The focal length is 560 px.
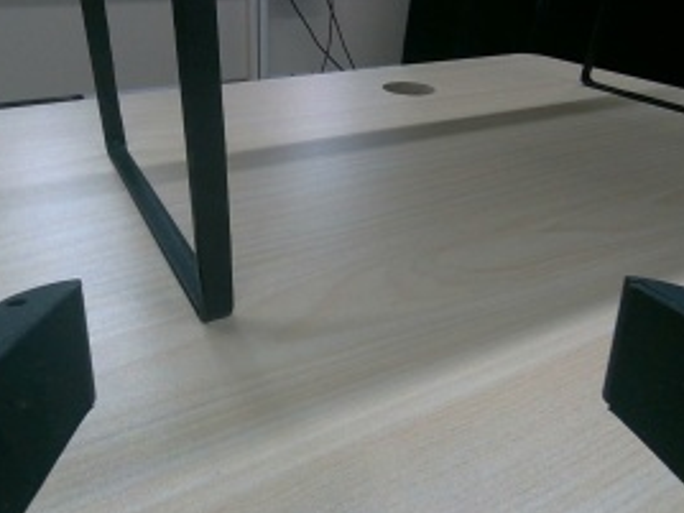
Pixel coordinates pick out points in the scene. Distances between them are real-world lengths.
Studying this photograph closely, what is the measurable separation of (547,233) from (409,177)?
111 mm

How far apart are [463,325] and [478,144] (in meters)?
0.274

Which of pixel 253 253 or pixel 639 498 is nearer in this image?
pixel 639 498

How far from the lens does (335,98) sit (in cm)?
60.8

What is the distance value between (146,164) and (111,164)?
32mm

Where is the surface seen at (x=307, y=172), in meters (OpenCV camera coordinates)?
(-0.026, -0.063, 0.413)

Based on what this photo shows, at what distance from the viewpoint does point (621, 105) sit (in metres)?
0.639

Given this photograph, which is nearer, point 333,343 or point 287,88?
point 333,343

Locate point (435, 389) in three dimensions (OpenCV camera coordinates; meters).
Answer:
(0.036, 0.053, 0.222)

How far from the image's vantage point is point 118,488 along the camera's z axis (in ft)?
0.562

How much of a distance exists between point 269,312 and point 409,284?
0.076 meters

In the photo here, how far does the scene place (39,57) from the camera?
5.176 feet

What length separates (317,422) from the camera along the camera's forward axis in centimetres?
20.3

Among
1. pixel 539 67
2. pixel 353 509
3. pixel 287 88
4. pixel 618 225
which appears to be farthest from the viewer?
pixel 539 67

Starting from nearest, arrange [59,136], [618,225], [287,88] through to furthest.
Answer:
[618,225]
[59,136]
[287,88]

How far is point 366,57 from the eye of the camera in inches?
84.11

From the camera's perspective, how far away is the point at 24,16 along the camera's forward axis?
1506mm

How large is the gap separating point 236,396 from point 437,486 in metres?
0.080

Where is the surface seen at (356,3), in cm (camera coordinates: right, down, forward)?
(4.8, -91.2, 200.1)

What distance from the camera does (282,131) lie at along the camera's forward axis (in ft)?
1.621

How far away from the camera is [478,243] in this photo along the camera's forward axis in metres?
0.332

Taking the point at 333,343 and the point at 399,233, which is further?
the point at 399,233

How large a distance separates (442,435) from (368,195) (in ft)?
0.696
